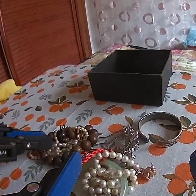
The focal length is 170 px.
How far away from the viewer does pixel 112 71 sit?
0.366 m

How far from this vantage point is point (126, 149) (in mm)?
191

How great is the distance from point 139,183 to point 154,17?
2106 mm

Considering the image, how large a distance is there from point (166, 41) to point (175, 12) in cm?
39.7

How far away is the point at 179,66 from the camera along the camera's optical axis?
3.548ft

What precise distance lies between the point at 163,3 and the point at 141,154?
2.062 meters

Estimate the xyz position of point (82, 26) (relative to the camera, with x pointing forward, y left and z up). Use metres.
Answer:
(1.427, 0.160, 0.624)

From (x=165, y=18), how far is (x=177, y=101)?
6.344 feet

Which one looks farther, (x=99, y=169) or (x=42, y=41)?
(x=42, y=41)

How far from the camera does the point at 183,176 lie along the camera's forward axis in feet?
0.489

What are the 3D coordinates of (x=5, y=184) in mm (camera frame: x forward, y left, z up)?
(193, 138, -114)

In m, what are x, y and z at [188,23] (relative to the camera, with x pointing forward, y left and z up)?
(1.700, -1.028, 0.925)

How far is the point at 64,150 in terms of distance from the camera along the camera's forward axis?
21.7cm

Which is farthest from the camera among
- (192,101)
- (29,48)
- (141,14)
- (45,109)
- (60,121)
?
(141,14)

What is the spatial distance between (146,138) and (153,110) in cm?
7.1

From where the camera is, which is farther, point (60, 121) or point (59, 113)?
point (59, 113)

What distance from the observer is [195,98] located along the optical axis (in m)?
0.260

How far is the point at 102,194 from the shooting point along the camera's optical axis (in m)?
0.151

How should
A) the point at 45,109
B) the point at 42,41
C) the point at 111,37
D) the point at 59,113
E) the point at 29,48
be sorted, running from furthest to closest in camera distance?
the point at 111,37 → the point at 42,41 → the point at 29,48 → the point at 45,109 → the point at 59,113

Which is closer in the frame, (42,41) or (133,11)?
(42,41)

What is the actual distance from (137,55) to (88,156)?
26.6cm

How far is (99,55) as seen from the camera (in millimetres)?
1436

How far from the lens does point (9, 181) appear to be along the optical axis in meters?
0.196
